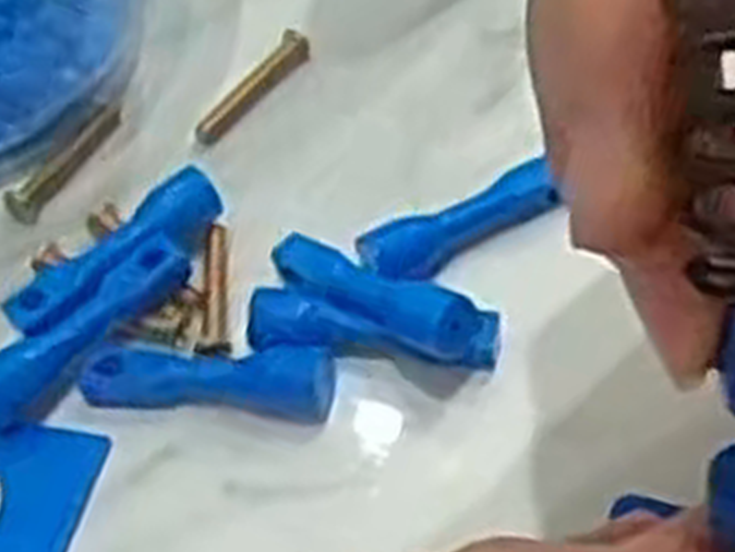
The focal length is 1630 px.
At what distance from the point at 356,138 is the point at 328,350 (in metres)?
0.046

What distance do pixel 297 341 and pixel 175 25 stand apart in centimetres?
8.2

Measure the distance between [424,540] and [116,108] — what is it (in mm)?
101

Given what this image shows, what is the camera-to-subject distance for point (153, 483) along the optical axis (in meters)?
0.239

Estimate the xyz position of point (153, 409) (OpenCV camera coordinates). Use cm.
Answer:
(-3.2, 2.0, 24.5)

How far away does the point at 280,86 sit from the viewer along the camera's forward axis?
28.4cm

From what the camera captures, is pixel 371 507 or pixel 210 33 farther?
pixel 210 33

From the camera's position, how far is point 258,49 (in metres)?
0.291

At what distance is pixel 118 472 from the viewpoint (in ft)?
0.789

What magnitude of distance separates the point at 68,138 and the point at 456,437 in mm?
91

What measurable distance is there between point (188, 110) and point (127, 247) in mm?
38

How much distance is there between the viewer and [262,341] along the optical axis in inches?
9.67

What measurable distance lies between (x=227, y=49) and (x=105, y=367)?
7.3 centimetres

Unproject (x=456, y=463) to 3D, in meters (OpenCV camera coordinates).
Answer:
(0.013, 0.027, 0.233)

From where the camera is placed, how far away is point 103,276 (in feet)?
0.824

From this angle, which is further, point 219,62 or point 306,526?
point 219,62

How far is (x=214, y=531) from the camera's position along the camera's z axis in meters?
0.233

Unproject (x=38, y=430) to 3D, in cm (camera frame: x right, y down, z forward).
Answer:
(-4.8, 2.3, 24.5)

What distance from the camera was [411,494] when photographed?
23.3cm

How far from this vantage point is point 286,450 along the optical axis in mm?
239
